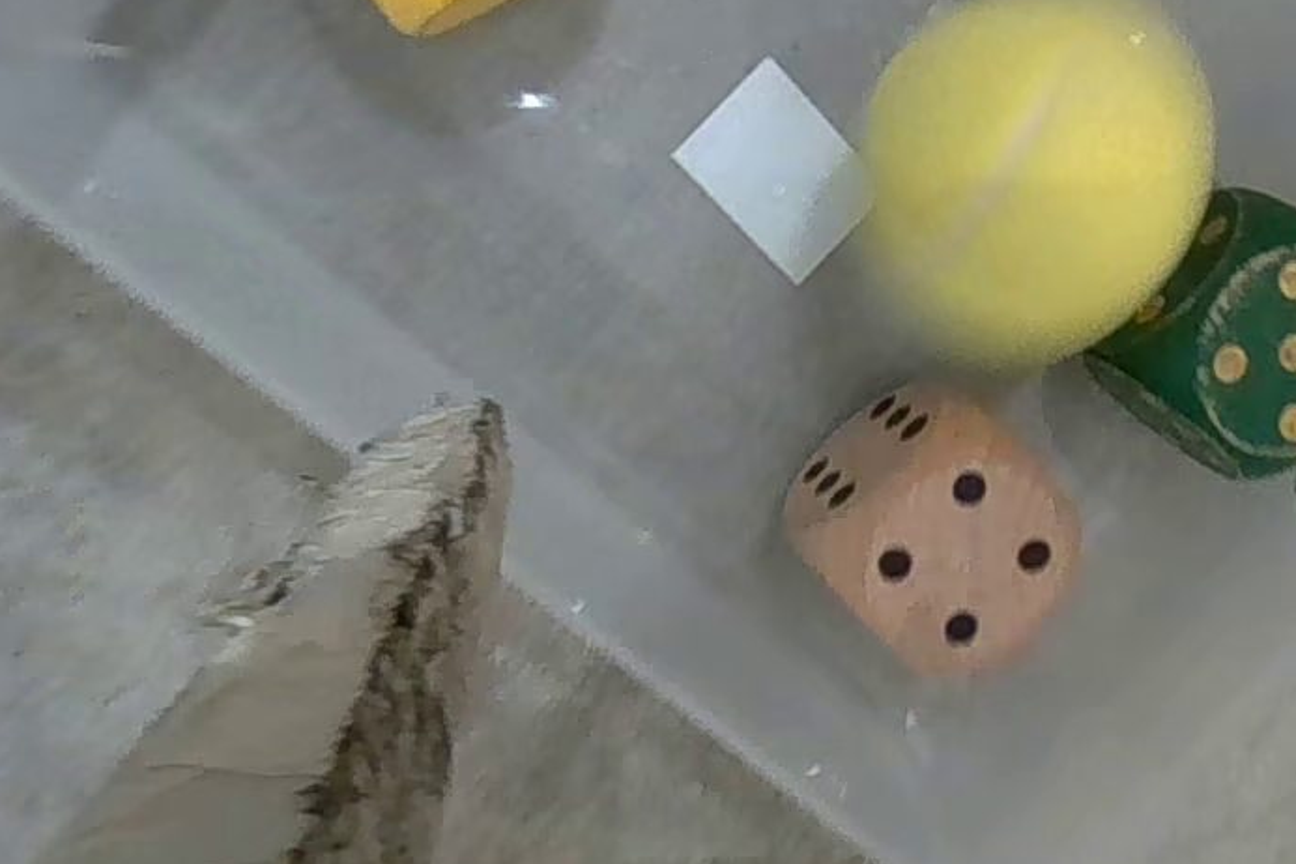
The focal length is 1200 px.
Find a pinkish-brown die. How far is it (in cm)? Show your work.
Pixel: (930, 515)
Endpoints: (837, 428), (1038, 629)
Size in pixels = √((1038 - 837)² + (629 - 428)²) = 284 px
Actual size ≈ 6.4 cm
Distance = focal length · actual size / size in pixels = 1200 · 6.4 / 284 = 27.0 cm
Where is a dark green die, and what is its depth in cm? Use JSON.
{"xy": [1246, 356], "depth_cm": 26.3}
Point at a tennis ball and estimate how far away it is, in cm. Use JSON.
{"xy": [1038, 266], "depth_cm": 24.2}
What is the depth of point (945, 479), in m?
0.254
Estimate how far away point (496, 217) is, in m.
0.270
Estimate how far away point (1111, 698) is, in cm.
34.1
